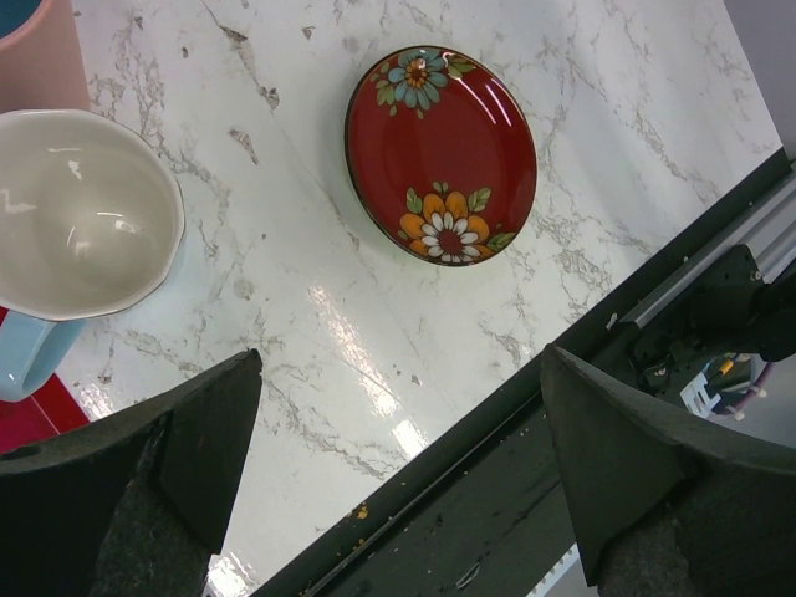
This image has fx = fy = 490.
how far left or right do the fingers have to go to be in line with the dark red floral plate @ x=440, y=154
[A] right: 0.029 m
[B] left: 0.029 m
[A] right: 0.029 m

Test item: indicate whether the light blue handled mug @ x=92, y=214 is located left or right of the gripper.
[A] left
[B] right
[A] left

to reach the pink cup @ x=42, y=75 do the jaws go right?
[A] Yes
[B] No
[B] No

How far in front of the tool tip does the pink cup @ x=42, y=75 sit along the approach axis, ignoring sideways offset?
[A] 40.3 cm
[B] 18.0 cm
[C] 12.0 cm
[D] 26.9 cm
[C] 12.0 cm

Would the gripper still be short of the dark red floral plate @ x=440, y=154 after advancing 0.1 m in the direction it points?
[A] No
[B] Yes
[B] Yes

